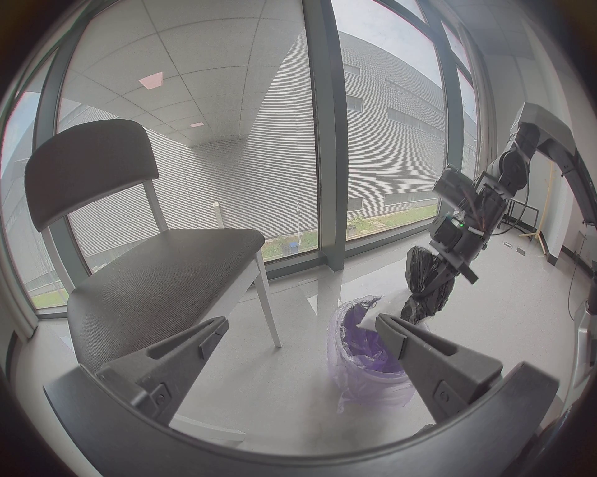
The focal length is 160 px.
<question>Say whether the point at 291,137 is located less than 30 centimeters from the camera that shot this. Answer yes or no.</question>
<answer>no</answer>
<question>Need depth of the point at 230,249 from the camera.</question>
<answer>About 26.1 centimeters.</answer>
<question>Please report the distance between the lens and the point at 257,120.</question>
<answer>The point at 257,120 sits about 58.1 centimeters away.</answer>
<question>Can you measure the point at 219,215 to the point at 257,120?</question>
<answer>I'd say 45.8 centimeters.</answer>
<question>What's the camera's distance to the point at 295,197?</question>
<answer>Around 78.9 centimeters.</answer>
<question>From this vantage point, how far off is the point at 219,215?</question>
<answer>69.1 centimeters.</answer>
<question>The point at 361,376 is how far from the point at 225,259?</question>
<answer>Roughly 31.9 centimeters in a straight line.</answer>
